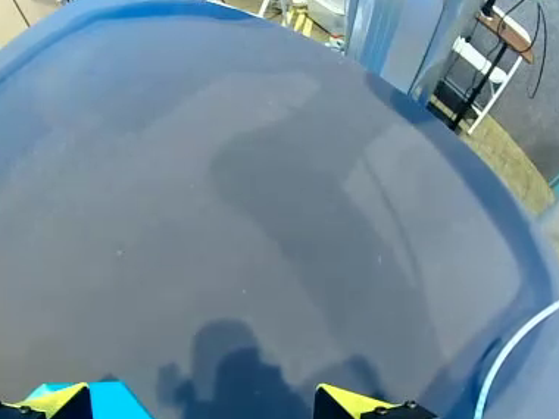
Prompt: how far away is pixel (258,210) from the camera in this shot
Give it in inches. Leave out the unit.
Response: 14.8

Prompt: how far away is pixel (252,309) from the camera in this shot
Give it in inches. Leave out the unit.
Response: 12.6

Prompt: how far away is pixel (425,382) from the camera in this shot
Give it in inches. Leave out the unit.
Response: 11.9

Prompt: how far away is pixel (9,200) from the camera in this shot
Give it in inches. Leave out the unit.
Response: 13.8

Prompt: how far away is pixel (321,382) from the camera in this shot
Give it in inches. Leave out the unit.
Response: 11.4

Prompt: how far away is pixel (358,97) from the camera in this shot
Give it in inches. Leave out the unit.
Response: 19.9

